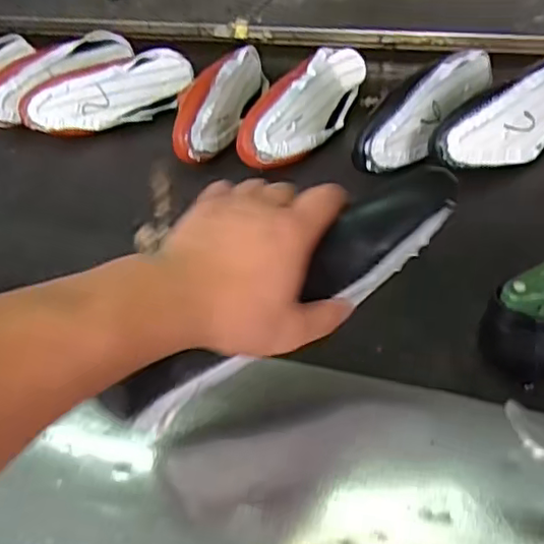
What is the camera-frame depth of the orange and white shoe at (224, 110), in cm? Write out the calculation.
Edges: (253, 46), (179, 159)
Actual span across the line of sight ≈ 18.5 cm
Apparent span = √((253 − 179)² + (159 − 46)²) = 135 px
Focal length ≈ 620 px
Depth = focal length × actual span ÷ apparent span = 620 × 18.5 ÷ 135 = 85.0 cm
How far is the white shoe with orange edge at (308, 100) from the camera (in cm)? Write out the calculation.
Edges: (239, 158), (365, 63)
Actual span across the line of sight ≈ 20.3 cm
Apparent span = √((365 − 239)² + (158 − 63)²) = 158 px
Depth = focal length × actual span ÷ apparent span = 620 × 20.3 ÷ 158 = 79.7 cm
